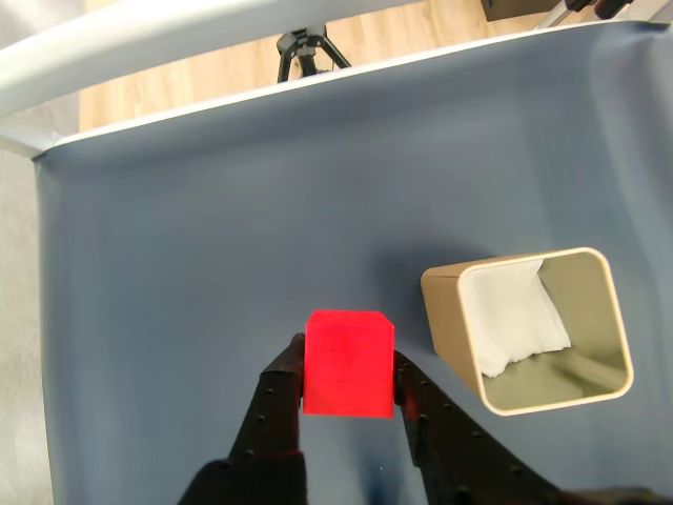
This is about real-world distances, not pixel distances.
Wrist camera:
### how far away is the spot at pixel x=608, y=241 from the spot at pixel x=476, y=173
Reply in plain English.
The direct distance between the spot at pixel x=476, y=173 and the spot at pixel x=608, y=241 works out to 119 millimeters.

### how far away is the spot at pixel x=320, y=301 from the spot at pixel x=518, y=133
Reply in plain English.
The direct distance between the spot at pixel x=518, y=133 and the spot at pixel x=320, y=301 works out to 217 millimeters.

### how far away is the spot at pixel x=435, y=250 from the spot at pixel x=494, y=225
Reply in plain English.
The direct distance between the spot at pixel x=494, y=225 and the spot at pixel x=435, y=250 works out to 53 millimeters.

